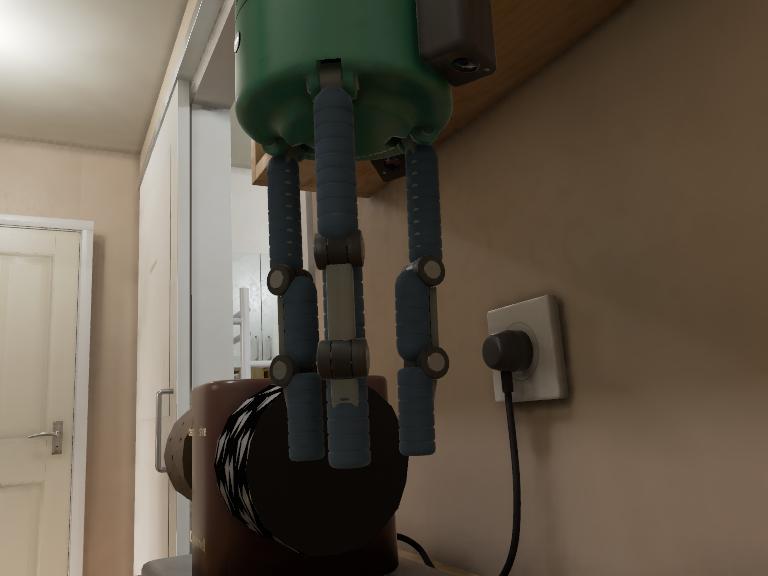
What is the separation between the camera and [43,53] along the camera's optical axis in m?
2.453

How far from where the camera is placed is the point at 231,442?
436 millimetres

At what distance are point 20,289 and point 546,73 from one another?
9.917 ft

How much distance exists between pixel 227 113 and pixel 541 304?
176.4 cm

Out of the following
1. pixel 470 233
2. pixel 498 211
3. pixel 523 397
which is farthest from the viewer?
pixel 470 233

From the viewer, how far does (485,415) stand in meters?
0.596

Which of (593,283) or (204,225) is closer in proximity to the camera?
(593,283)

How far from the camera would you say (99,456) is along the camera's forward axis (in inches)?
119.08

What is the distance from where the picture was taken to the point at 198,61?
1.893 metres

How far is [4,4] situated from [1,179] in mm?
1166

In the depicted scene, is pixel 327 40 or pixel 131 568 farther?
pixel 131 568

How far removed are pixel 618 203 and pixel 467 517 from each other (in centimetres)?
33.9

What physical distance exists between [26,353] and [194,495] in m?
2.781

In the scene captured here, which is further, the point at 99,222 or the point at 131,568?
the point at 99,222

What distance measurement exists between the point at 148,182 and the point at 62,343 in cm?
97.7

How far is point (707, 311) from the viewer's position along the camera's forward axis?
0.396 metres

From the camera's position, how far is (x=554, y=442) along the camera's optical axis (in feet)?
1.683

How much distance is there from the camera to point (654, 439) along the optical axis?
0.428m

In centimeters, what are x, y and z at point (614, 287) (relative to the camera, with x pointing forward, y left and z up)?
(46.3, -17.1, 0.0)

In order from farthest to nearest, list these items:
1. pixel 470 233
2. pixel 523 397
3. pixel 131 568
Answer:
pixel 131 568 → pixel 470 233 → pixel 523 397

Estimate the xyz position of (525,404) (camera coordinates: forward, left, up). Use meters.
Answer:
(0.546, -0.124, -0.102)

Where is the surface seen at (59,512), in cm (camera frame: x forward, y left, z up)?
(281.4, 146.0, -101.0)

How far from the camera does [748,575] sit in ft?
1.204
